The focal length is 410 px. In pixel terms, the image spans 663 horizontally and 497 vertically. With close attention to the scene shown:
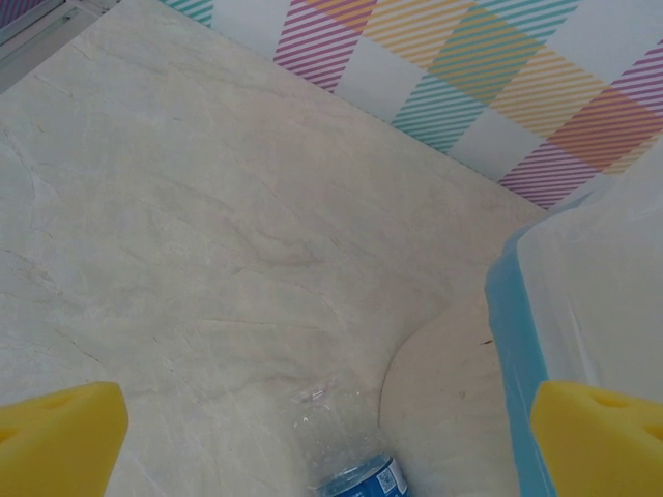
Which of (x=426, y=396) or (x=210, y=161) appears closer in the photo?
(x=426, y=396)

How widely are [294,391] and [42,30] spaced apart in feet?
1.52

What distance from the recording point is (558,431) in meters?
0.08

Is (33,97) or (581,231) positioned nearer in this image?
(581,231)

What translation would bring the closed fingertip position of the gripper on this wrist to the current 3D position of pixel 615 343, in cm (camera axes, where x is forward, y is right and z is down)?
(4.1, 9.6, -0.4)

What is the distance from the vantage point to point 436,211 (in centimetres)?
48.9

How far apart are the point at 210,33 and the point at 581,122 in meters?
0.46

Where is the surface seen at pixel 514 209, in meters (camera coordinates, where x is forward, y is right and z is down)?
(0.545, 0.254, -0.054)

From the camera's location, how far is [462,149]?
0.55 m

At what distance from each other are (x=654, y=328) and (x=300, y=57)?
1.598ft

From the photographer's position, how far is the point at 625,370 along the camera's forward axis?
5.13 inches

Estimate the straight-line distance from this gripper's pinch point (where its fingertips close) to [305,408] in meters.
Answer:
0.25

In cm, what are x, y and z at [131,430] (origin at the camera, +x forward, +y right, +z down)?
(27.9, -13.5, 12.5)

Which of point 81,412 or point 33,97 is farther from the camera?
point 33,97

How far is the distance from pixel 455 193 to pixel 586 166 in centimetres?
17.4

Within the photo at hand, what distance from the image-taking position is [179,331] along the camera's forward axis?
320 millimetres

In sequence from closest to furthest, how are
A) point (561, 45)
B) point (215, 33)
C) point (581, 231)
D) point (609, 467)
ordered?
1. point (609, 467)
2. point (581, 231)
3. point (561, 45)
4. point (215, 33)

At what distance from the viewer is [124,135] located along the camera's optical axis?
15.08 inches

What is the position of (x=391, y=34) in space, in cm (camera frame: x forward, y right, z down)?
(45.7, 7.4, -24.3)

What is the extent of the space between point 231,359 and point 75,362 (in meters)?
0.11

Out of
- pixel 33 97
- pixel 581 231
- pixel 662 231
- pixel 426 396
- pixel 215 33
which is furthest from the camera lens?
pixel 215 33

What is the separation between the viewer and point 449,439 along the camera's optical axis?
0.810ft

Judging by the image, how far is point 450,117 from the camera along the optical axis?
51.6 centimetres

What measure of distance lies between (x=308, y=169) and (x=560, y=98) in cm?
30.0

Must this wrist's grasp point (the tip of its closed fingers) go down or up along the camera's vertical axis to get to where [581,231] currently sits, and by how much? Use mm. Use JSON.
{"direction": "up", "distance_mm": 42}

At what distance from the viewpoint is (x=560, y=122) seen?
48.2cm

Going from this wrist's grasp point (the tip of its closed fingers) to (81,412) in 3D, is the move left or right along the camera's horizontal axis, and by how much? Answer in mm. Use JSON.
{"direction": "left", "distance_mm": 48}
